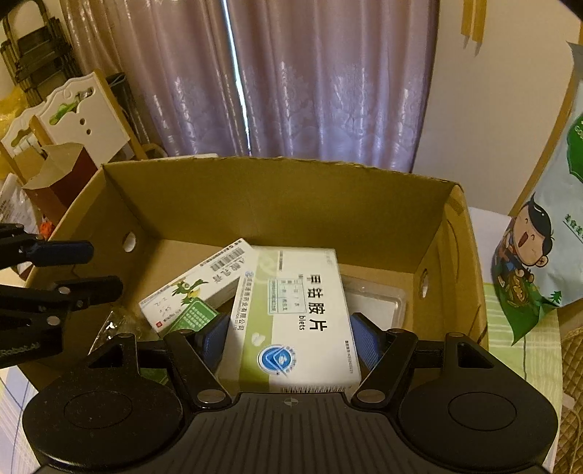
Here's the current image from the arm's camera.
How far away from the viewer does pixel x=219, y=200 sit? Measure in cm. A rough figure will do. Use a full sentence.
=> The picture puts pixel x=219, y=200 at a depth of 24 centimetres.
How far away from the viewer does pixel x=495, y=341 sit? Measure in cm. A rough figure will do. Use a full sentence.
=> The picture puts pixel x=495, y=341 at a depth of 21 centimetres.
How far away from the viewer does pixel x=130, y=69 sit? Measure in cm. A rough figure will do. Use a full sentence.
=> The picture puts pixel x=130, y=69 at a depth of 101 centimetres.
How far away from the viewer does pixel x=418, y=286 sit? Measure in cm. A rough figure will do. Use a full sentence.
=> The picture puts pixel x=418, y=286 at a depth of 24 centimetres.
